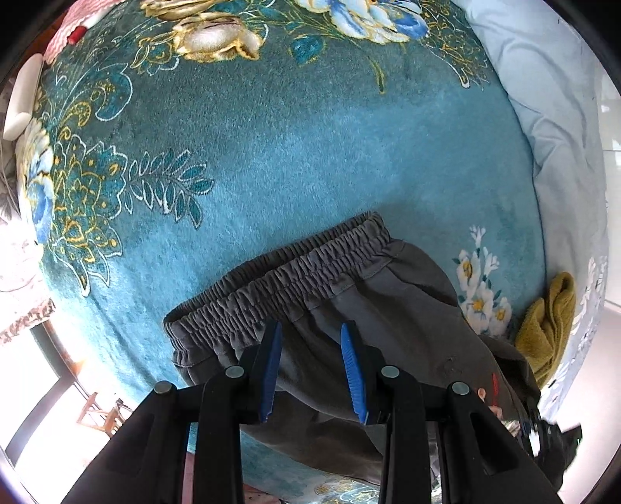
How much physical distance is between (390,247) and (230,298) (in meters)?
0.147

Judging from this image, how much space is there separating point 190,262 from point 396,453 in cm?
20.3

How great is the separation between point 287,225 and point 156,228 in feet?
0.394

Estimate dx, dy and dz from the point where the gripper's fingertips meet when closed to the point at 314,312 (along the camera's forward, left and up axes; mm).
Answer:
(68, -3, -5)

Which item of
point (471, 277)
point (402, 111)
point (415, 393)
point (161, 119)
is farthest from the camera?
point (471, 277)

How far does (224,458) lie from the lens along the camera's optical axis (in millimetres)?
41

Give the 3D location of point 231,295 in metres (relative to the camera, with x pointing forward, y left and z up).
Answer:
(0.177, 0.061, -0.023)

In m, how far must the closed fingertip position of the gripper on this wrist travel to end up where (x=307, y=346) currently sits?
0.073

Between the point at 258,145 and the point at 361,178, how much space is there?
0.098 meters

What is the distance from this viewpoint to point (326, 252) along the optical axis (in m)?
0.195

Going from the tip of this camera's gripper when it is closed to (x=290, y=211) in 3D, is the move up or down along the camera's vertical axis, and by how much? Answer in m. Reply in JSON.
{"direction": "up", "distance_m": 0.081}

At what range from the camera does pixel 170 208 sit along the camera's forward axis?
179mm

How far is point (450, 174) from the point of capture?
224 millimetres

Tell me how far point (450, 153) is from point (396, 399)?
26.8cm

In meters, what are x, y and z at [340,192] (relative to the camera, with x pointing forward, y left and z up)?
(0.206, -0.027, 0.065)

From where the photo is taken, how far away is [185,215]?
183 millimetres

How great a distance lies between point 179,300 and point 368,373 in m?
0.186

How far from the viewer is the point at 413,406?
0.189 feet

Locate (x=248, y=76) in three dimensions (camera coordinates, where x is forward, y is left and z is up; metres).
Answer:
(0.165, 0.058, 0.177)

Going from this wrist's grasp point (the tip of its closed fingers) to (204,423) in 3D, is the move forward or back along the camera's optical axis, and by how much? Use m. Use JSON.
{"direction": "back", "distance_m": 0.080}

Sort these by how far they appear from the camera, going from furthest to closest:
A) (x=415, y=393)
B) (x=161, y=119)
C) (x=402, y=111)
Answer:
(x=402, y=111) → (x=161, y=119) → (x=415, y=393)

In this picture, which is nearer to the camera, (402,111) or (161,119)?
(161,119)

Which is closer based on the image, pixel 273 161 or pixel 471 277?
pixel 273 161

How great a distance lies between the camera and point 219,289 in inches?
7.25

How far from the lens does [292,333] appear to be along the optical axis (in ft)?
0.634

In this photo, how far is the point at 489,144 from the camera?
22.7cm

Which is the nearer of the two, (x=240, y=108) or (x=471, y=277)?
(x=240, y=108)
